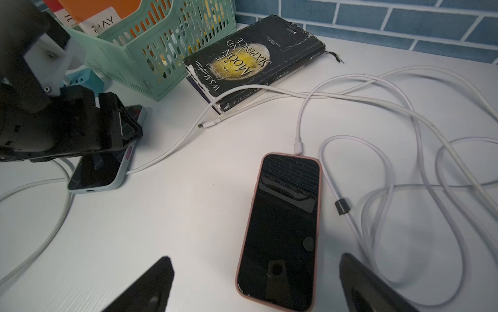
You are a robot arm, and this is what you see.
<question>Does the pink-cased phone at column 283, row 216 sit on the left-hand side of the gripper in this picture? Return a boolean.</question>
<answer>False</answer>
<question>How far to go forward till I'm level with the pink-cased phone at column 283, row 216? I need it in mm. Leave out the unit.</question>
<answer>84</answer>
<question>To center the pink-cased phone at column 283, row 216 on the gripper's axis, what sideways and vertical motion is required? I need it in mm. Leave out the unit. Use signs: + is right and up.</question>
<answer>[34, -48]</answer>
